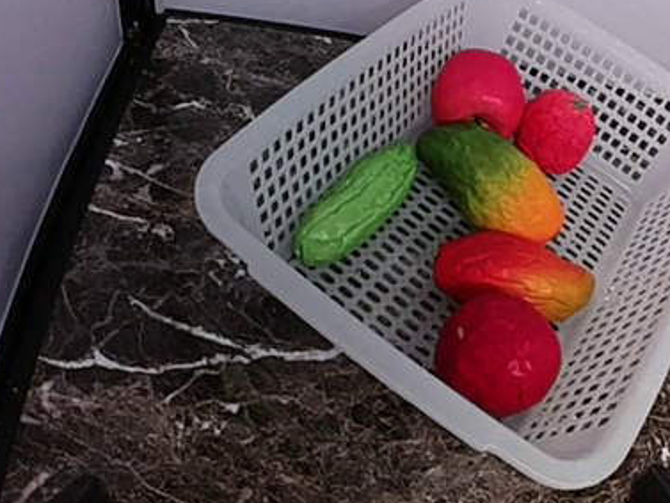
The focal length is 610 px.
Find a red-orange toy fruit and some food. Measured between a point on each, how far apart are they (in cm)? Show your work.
Red-orange toy fruit: pixel (500, 349), depth ~ 31.9 cm
Food: pixel (358, 207), depth ~ 39.3 cm
Difference across the image ~ 10.8 cm
Depth difference = 39.3 - 31.9 = 7.4 cm
Straight-line distance = sqrt(difference across the image**2 + depth difference**2) = sqrt(10.8**2 + 7.4**2) = 13.1 cm
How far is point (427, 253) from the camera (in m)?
0.428
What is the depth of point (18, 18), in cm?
35.7
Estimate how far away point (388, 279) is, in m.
0.416
